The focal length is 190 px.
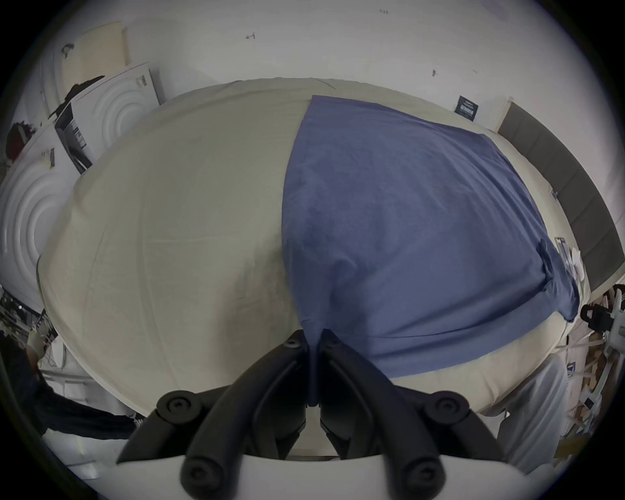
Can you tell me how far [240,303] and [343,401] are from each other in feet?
0.344

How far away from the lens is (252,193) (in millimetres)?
186

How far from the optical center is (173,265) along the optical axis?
143mm

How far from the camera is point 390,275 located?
0.515 feet

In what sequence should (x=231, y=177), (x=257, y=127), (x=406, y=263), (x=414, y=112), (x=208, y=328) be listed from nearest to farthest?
1. (x=208, y=328)
2. (x=406, y=263)
3. (x=231, y=177)
4. (x=257, y=127)
5. (x=414, y=112)

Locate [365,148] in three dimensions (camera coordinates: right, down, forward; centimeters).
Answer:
(7.8, -15.0, 23.8)

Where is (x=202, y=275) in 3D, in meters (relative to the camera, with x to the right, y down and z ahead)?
(-0.096, 0.022, 0.142)

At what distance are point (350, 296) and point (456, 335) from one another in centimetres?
12.6

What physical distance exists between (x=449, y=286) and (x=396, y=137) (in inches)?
10.31

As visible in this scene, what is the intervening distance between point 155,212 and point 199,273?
4.76 inches

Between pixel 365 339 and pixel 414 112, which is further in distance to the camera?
pixel 414 112

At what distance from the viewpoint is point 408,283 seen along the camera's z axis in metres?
0.156

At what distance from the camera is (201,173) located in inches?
8.00

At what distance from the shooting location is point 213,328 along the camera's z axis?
0.125 meters

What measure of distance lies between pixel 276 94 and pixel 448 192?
1.600 ft

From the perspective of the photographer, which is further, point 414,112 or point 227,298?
point 414,112

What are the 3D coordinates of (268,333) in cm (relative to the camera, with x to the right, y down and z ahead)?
(-3.3, 6.2, 12.8)

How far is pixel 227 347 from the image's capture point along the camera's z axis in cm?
12.0

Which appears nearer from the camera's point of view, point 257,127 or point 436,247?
point 436,247

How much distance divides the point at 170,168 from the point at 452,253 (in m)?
0.406

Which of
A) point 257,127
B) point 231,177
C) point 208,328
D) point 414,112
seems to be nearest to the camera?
point 208,328

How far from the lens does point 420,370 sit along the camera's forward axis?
13.2 centimetres

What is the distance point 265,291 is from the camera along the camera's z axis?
0.465ft
